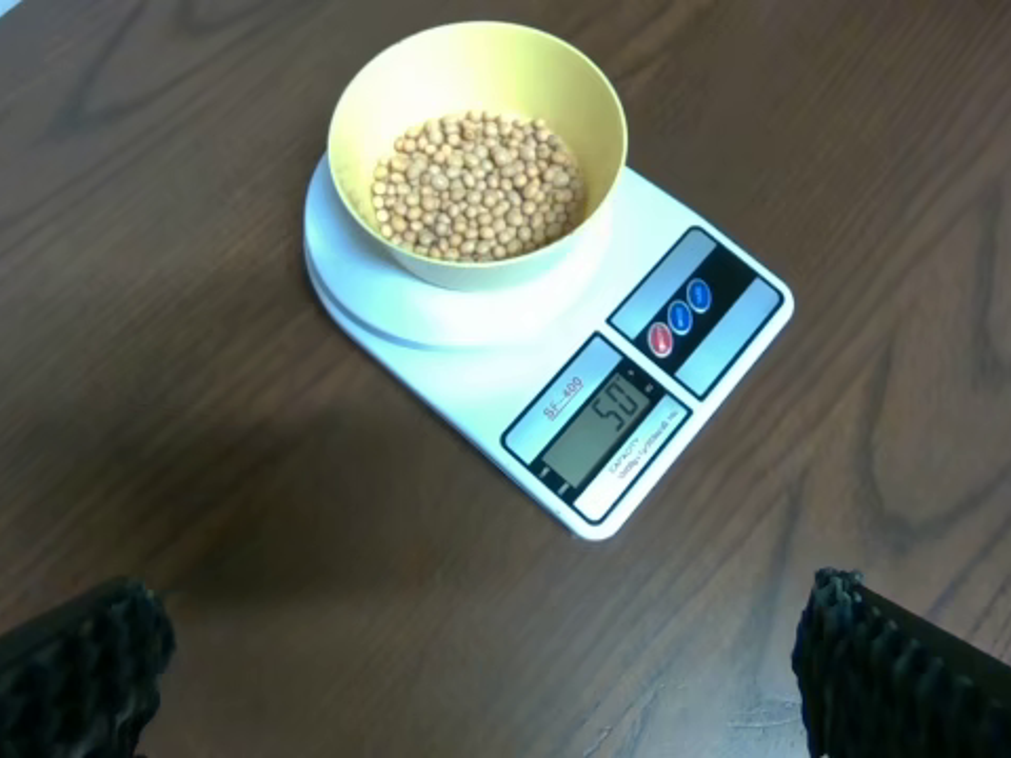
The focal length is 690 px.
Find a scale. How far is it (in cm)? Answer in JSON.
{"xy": [578, 367], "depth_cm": 30.0}
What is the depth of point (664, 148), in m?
0.364
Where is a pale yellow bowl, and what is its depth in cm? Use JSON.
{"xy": [479, 64], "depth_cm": 30.2}
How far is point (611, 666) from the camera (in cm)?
27.6
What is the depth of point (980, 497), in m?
0.293
